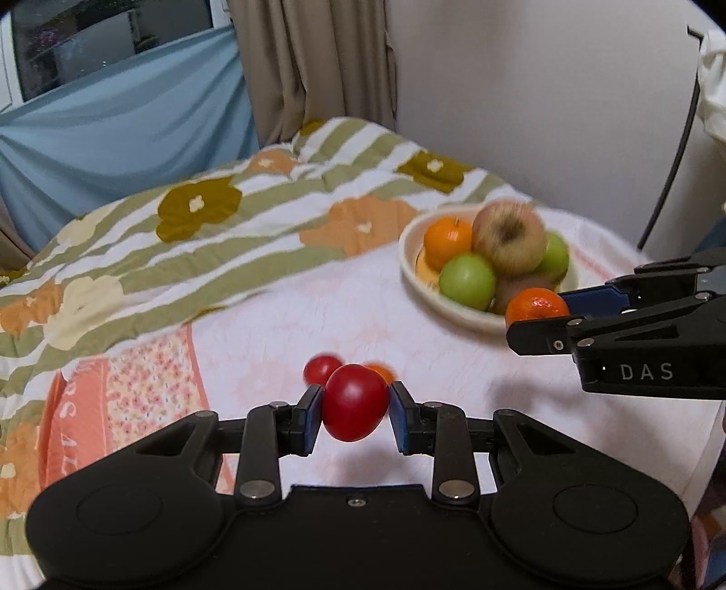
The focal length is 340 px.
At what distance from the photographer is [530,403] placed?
0.792 ft

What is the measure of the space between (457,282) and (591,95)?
864mm

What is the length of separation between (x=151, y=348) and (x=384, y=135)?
3.336 feet

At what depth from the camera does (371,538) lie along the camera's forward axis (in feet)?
0.16

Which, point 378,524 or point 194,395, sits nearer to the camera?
point 378,524

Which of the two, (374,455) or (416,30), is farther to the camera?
(416,30)

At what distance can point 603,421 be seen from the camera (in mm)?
218

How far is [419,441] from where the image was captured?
0.340 feet

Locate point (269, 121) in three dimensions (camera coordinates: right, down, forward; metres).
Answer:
(-0.341, -0.753, 1.130)

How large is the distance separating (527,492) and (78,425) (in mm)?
354

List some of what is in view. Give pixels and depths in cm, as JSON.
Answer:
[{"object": "tomato", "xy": [355, 403], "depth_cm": 13.6}, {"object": "table", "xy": [282, 327], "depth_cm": 31.4}]

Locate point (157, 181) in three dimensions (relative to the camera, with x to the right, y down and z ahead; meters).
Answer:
(-0.834, -0.561, 1.158)

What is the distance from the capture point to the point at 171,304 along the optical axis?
2.049 ft

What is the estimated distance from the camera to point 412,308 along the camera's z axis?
31.9 cm

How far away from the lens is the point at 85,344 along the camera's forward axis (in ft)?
1.82

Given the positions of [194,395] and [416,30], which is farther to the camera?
[416,30]

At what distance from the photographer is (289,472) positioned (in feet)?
0.71

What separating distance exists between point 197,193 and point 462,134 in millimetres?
956
